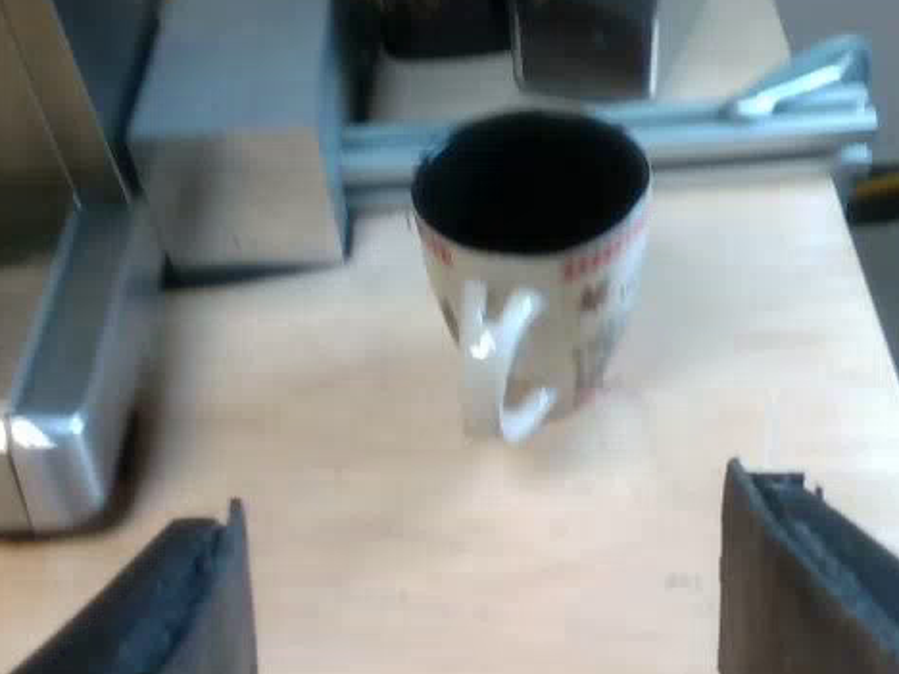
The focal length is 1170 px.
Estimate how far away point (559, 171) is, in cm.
43.8
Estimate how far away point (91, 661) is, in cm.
8.7
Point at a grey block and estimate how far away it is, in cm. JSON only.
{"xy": [241, 77], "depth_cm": 49.9}
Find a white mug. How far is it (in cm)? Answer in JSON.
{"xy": [536, 258], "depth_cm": 37.4}
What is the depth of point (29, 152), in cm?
47.6
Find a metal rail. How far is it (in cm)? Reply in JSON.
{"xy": [732, 116], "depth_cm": 52.9}
